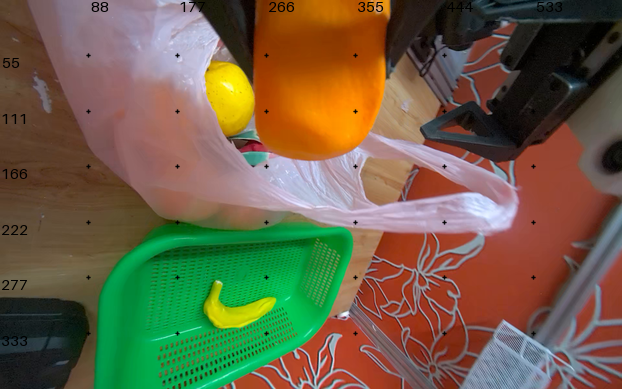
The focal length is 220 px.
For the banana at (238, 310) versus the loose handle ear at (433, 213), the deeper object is the banana.
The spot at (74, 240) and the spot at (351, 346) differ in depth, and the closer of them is the spot at (74, 240).
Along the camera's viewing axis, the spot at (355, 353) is 66.9 cm out.
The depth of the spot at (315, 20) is 7.1 cm.
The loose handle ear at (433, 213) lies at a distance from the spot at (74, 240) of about 37.2 cm.
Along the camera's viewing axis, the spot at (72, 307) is 25.4 cm out.
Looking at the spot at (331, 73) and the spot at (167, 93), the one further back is the spot at (167, 93).
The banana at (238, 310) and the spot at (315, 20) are 45.4 cm apart.
